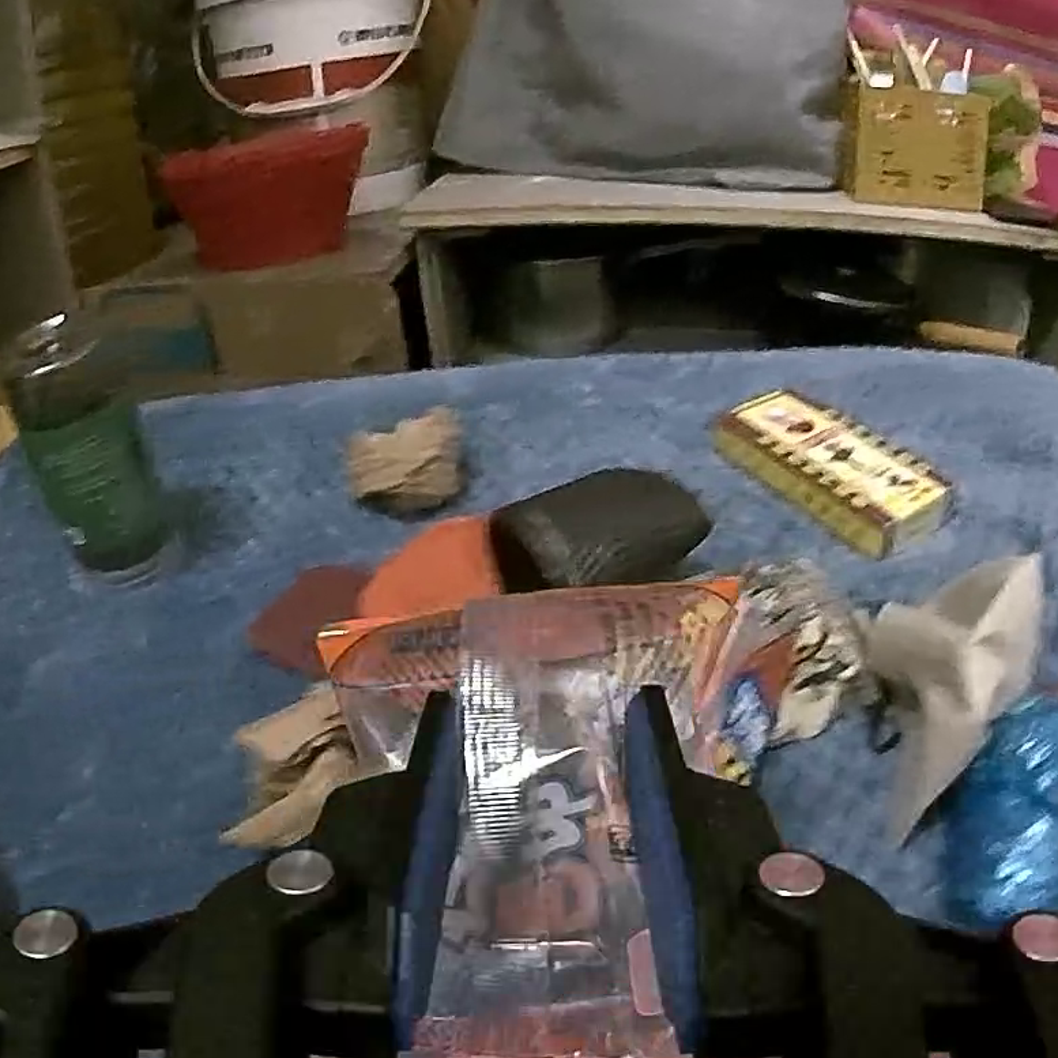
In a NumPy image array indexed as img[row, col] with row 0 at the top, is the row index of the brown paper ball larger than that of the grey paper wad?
no
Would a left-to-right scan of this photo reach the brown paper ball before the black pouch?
yes
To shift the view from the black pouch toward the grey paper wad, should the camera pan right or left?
right
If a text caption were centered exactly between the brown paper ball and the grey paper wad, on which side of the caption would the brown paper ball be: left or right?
left
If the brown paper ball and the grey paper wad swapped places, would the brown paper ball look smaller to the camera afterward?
no
